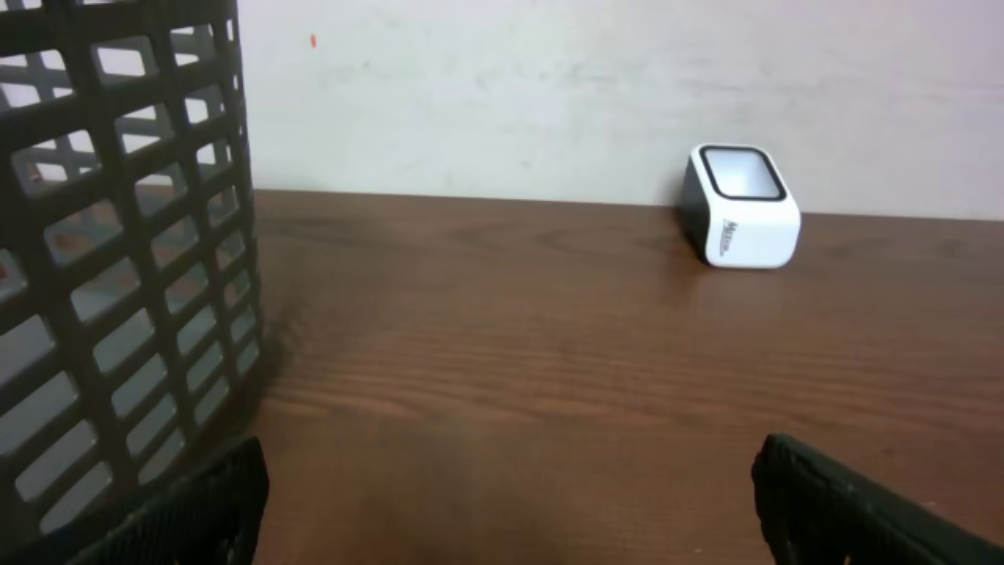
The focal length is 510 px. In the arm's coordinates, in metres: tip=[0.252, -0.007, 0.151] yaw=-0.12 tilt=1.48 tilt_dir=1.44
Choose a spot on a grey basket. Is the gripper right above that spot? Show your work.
Grey basket: pixel (130, 313)
Going straight down, the gripper lands: below the image
Gap right in the image: about -0.137 m
Gap up in the image: about 0.090 m
Image right, in the arm's axes = (cos(yaw), sin(yaw)) = (cos(-0.12), sin(-0.12)) = (0.993, -0.120)
Image up, in the arm's axes = (-sin(yaw), cos(yaw)) = (0.120, 0.993)
Move = gap right * image right + gap up * image up = -0.137 * (0.993, -0.120) + 0.090 * (0.120, 0.993) = (-0.125, 0.106) m
New position = tip + move = (0.252, -0.007) + (-0.125, 0.106) = (0.127, 0.099) m
Distance to move = sqrt((-0.125)^2 + 0.106^2) = 0.164 m
Lined up (within 0.02 m)? 0.164 >= 0.02, so no
